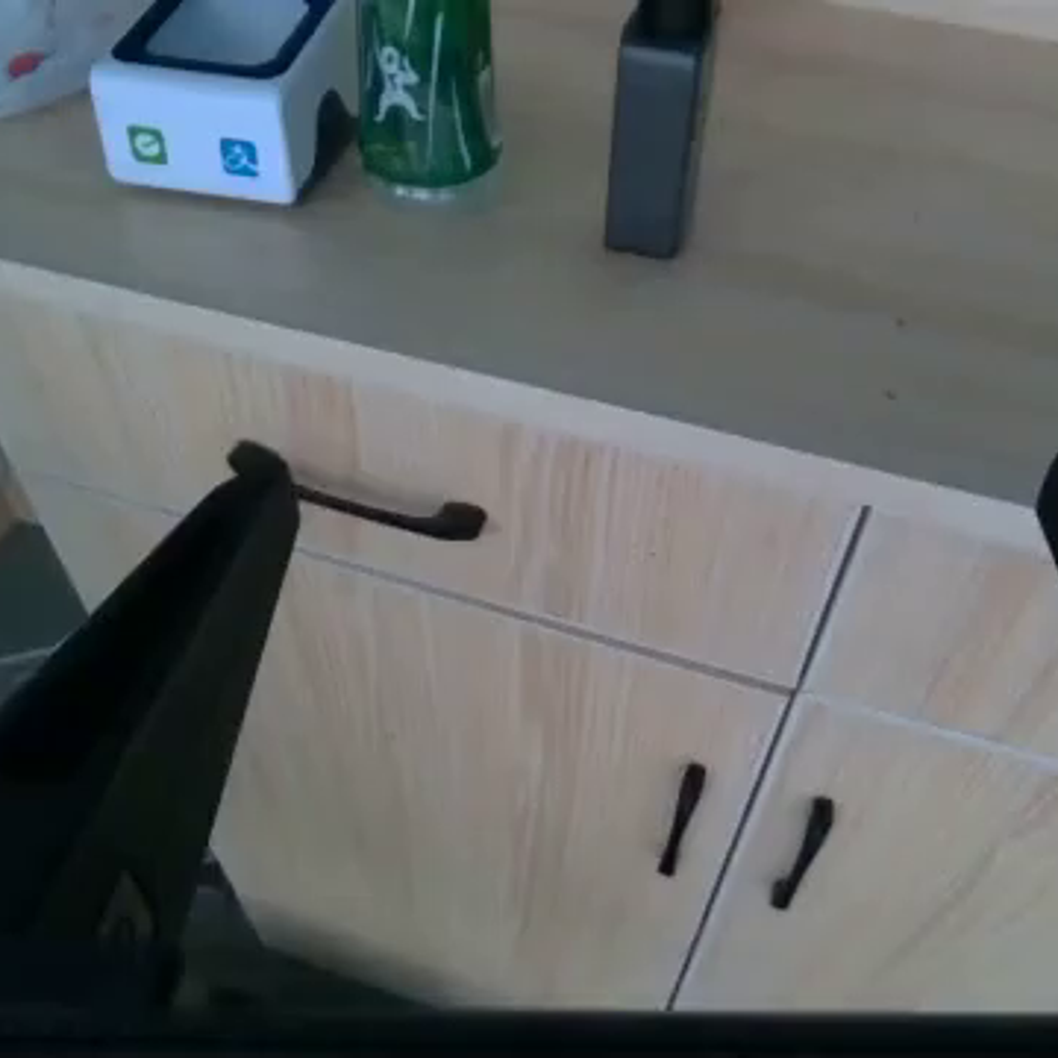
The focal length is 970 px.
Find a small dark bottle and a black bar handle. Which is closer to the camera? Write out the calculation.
Small dark bottle: pixel (662, 74), depth ~ 37.7 cm
Black bar handle: pixel (821, 821), depth ~ 55.0 cm
Comparison: 37.7 < 55.0
Answer: small dark bottle
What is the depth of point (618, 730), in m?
0.538
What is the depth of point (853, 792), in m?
0.523
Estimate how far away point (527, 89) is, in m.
0.557
